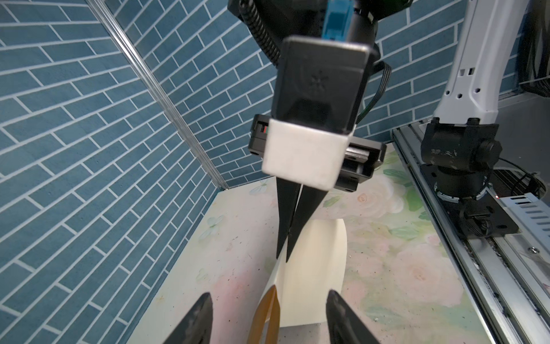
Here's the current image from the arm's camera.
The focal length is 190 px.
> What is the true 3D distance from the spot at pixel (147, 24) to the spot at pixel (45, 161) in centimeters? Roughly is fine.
48
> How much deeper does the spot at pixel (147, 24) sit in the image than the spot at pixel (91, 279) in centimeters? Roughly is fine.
13
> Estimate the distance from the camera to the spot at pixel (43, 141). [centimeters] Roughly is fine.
45
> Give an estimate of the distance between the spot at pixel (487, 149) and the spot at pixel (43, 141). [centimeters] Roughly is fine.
86
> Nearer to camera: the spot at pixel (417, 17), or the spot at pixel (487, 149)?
spot at pixel (487, 149)
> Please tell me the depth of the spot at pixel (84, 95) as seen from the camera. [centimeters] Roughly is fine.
54
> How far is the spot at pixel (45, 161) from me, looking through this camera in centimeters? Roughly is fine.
45
